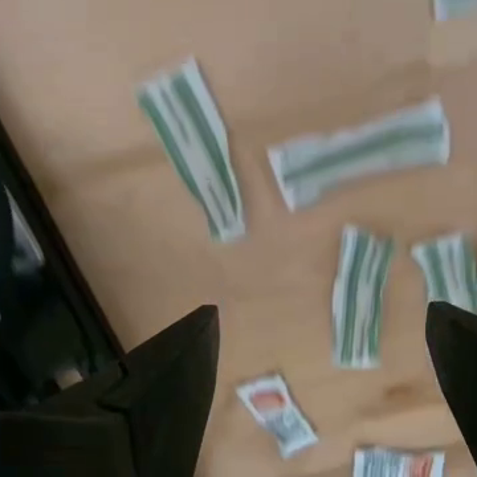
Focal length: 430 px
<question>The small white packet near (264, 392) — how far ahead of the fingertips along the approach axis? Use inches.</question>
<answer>5.1 in</answer>
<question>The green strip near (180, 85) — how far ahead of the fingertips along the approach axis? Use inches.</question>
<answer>4.8 in</answer>
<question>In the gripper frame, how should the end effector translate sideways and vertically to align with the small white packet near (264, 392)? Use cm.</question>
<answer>2.1 cm to the left, then 12.8 cm down</answer>
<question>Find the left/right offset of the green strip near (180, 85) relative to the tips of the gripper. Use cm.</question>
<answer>5.8 cm to the left</answer>
